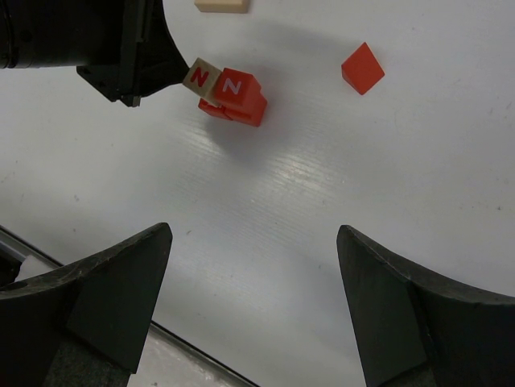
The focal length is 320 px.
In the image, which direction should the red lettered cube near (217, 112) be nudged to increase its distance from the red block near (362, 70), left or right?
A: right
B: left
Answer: B
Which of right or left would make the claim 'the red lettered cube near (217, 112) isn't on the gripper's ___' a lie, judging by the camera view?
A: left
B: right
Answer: A
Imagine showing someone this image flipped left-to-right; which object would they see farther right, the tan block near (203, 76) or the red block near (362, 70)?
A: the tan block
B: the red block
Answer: A
